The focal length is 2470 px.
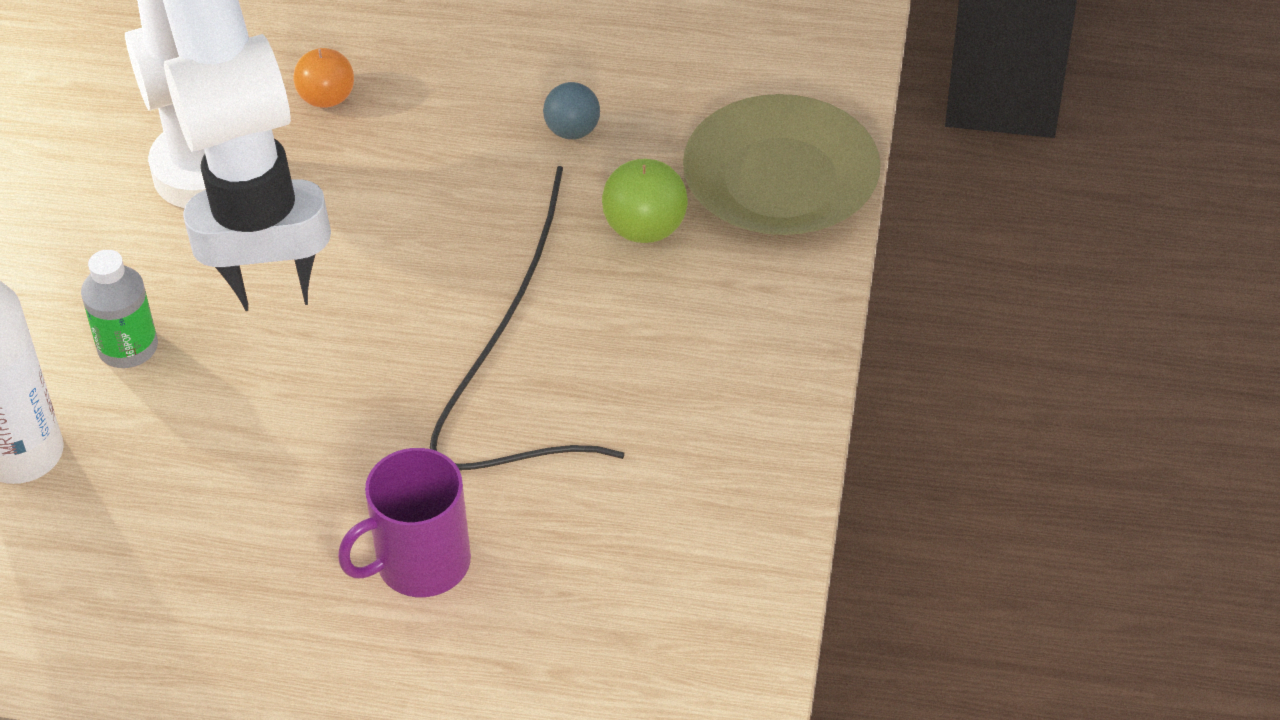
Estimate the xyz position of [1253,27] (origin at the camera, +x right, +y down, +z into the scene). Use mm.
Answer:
(864, -468, 3476)

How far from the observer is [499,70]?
252.8cm

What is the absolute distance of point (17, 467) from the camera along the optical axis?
85.69 inches

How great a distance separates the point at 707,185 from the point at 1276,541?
93.2 centimetres

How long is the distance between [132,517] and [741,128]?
718 mm

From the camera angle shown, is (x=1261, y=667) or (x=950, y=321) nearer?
(x=1261, y=667)

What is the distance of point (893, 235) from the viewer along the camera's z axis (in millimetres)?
3229

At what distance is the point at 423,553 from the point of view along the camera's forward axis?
6.758 feet

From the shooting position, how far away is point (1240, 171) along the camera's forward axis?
3.295 metres

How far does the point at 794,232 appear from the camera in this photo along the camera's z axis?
234.3 centimetres

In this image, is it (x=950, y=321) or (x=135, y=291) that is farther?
(x=950, y=321)

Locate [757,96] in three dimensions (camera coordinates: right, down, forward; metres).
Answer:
(0.117, -0.263, 2.463)

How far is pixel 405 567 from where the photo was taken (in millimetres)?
2076

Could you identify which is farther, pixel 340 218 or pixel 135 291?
pixel 340 218

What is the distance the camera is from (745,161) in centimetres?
243.3

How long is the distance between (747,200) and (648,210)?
0.421ft

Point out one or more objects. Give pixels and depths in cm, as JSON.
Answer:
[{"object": "mug", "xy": [413, 545], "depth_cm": 205.0}]

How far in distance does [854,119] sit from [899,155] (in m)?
0.895
